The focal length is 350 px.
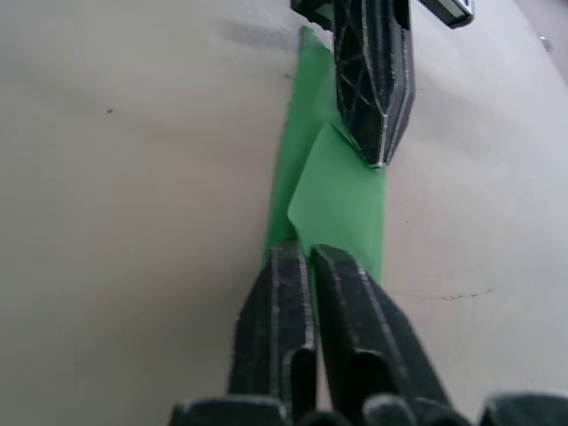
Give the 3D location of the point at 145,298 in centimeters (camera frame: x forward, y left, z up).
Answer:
(8.9, 3.6, -2.3)

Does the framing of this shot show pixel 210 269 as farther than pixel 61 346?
Yes

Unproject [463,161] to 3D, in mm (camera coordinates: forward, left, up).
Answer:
(183, -95, 26)

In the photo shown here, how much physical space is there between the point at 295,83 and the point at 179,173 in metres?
0.070

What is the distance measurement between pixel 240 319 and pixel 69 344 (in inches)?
1.73

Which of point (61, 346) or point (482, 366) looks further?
point (482, 366)

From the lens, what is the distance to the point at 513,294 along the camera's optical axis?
15.2 cm

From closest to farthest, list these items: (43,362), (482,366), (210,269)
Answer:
1. (43,362)
2. (210,269)
3. (482,366)

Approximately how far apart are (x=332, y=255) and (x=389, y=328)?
26mm

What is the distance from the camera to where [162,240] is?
0.319 ft

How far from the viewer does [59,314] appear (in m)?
0.080

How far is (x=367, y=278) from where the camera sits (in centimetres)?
7.6

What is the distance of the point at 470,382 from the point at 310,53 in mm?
148

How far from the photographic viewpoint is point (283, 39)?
162 millimetres

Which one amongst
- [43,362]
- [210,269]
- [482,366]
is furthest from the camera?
[482,366]

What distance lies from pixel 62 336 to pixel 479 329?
139 mm

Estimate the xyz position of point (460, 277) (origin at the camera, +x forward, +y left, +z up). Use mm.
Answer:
(140, -72, -27)

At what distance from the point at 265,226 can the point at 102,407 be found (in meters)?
0.062

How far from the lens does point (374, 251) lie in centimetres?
12.1

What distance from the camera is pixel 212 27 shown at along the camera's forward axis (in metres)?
0.145

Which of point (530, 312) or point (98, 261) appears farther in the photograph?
point (530, 312)

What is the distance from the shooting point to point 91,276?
8.7 centimetres

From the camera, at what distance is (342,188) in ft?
0.409
